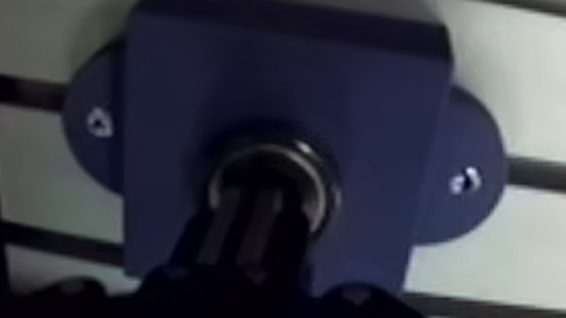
**i need the depth for point 197,52
(in mm)**
177

**In this picture, how far from the camera is point 347,226, in mm?**
192

**What's the camera depth reading for point 144,269, in mm?**
207

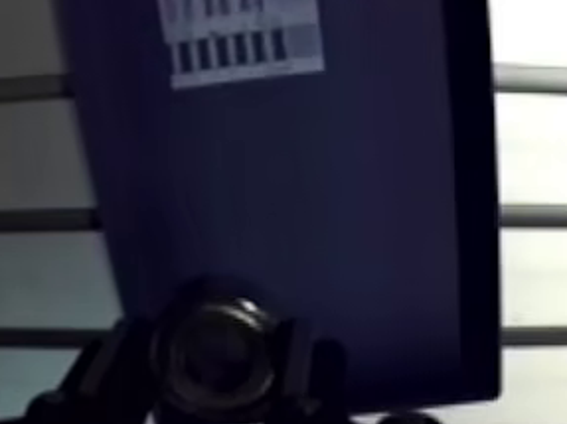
**i need the depth for point 538,117
(in mm)**
249

**In this picture, how far from the camera is point 245,316, in mm?**
169

**What's the camera depth reading for point 518,8, in mm?**
237

